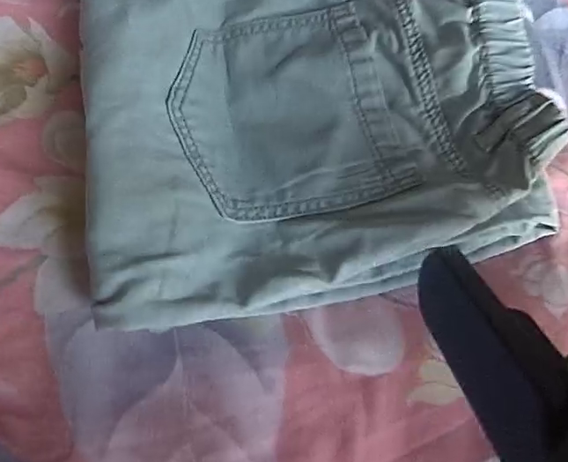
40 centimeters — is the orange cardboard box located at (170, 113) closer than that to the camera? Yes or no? No orange cardboard box in this image.
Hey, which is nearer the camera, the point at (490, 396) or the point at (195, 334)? point at (490, 396)
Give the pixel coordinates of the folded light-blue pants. (284, 130)
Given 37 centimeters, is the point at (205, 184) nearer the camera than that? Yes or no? Yes.
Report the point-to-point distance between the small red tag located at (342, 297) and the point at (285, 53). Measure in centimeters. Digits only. Small red tag not visible.
